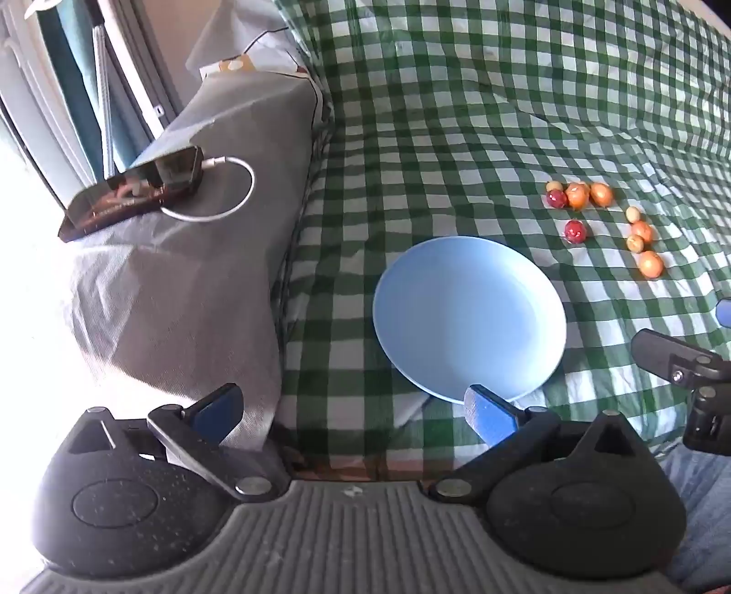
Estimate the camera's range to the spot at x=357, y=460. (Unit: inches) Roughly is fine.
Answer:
The camera is 11 inches from the spot at x=357, y=460.
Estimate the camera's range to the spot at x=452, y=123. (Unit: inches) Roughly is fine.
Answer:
The camera is 22 inches from the spot at x=452, y=123.
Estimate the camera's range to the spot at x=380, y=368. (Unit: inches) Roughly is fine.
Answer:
The camera is 12 inches from the spot at x=380, y=368.
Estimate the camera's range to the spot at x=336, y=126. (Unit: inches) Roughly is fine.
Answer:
The camera is 23 inches from the spot at x=336, y=126.
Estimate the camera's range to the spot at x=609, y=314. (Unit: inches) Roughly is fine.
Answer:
The camera is 12 inches from the spot at x=609, y=314.
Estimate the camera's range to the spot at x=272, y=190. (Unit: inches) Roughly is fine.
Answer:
The camera is 13 inches from the spot at x=272, y=190.
